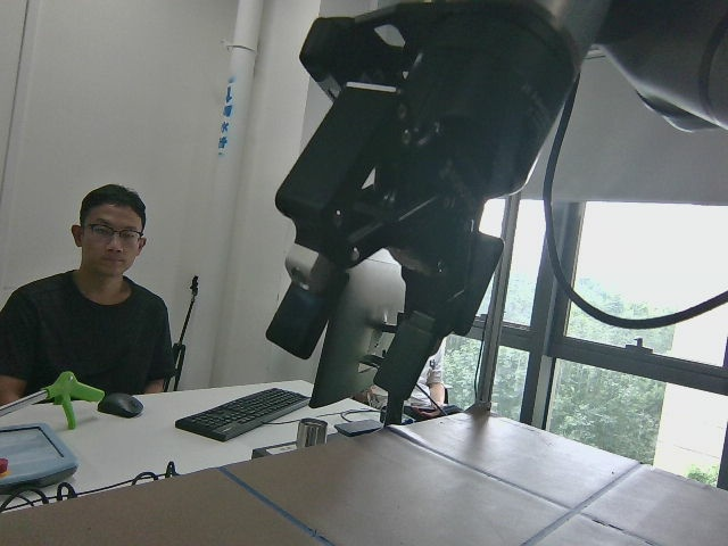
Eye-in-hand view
**Question:** Please report the distance between the lens and the surface at (64, 480). Use metres.
**Answer:** Approx. 0.90 m.

**Question:** Estimate the camera's range to the surface at (208, 247). Use metres.
**Answer:** Approx. 2.73 m.

**Question:** So how far away from us is the surface at (597, 489) in this picture? Use metres.
**Answer:** Approx. 0.94 m.

**Question:** checking depth order, the surface at (651, 165) or the surface at (67, 413) nearer the camera?
**Answer:** The surface at (67, 413).

**Question:** So how far away from us is the surface at (31, 114) in this picture? Use metres.
**Answer:** Approx. 2.28 m.

